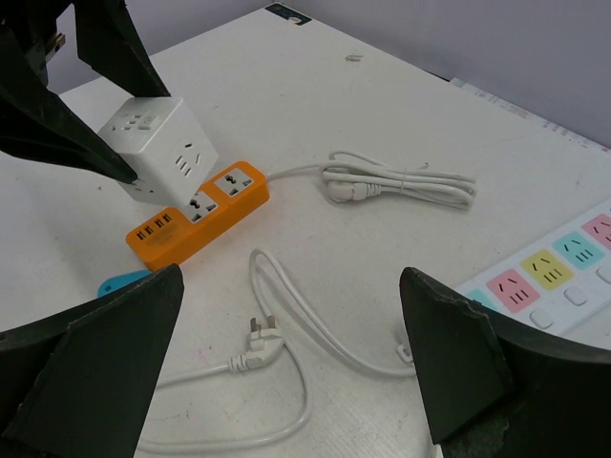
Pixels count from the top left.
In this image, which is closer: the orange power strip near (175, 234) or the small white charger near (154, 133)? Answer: It's the small white charger.
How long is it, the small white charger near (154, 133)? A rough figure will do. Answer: Probably 0.09m.
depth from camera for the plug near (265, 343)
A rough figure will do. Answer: It's 0.32m away.
